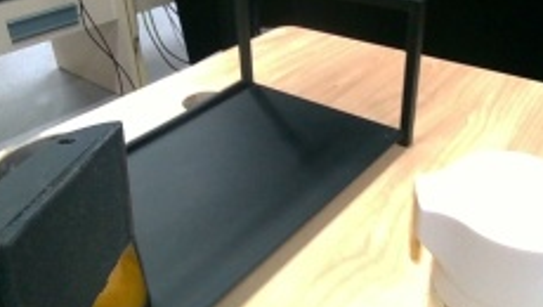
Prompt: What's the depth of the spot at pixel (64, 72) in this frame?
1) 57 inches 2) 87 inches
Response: 2) 87 inches

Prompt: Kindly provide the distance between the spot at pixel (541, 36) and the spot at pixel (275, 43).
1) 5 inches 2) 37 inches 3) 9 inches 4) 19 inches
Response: 4) 19 inches

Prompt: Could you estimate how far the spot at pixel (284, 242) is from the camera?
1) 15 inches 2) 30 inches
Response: 1) 15 inches

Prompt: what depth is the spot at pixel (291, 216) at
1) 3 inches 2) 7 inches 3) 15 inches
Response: 3) 15 inches

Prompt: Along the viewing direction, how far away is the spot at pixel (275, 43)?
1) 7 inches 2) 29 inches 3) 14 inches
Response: 2) 29 inches

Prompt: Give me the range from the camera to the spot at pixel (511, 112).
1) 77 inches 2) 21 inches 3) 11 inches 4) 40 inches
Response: 2) 21 inches

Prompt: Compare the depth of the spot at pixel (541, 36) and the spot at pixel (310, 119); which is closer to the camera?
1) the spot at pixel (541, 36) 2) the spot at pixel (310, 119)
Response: 2) the spot at pixel (310, 119)

